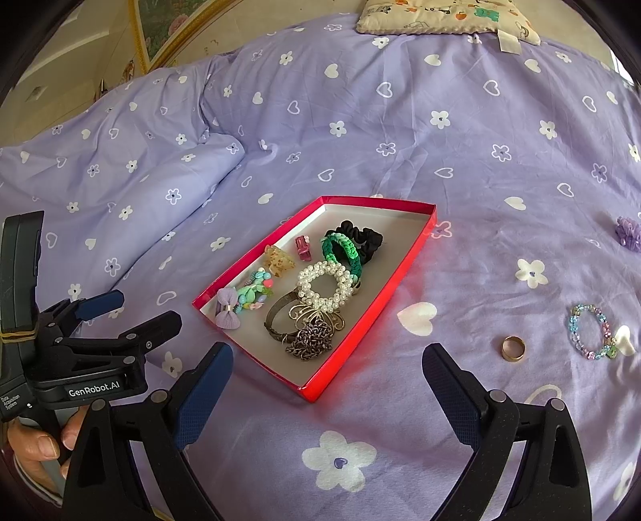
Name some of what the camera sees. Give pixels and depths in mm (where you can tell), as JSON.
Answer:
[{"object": "gold ring", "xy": [513, 348]}, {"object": "beaded bracelet", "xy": [592, 331]}, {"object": "red box", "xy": [405, 269], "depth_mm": 245}, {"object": "bed", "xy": [361, 132], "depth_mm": 497}]

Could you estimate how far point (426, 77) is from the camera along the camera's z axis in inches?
14.22

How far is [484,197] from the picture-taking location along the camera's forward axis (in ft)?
1.007

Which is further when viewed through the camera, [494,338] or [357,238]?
[357,238]

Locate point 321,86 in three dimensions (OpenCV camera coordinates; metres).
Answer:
(-0.008, -0.445, 0.463)

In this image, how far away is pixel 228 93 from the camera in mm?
577

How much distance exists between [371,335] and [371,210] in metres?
0.230

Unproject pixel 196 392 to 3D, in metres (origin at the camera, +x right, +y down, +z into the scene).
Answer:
(-0.044, 0.041, 0.069)

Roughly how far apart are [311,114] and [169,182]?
1.367 feet

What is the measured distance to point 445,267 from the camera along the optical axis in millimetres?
247

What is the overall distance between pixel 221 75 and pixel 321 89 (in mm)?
404

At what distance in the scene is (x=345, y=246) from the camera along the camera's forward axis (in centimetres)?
28.1

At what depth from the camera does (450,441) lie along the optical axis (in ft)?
0.383

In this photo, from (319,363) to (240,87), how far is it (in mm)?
759

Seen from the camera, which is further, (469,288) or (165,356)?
(165,356)

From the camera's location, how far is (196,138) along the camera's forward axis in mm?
715

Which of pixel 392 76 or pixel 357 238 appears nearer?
pixel 357 238

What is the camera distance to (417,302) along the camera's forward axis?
0.731 ft
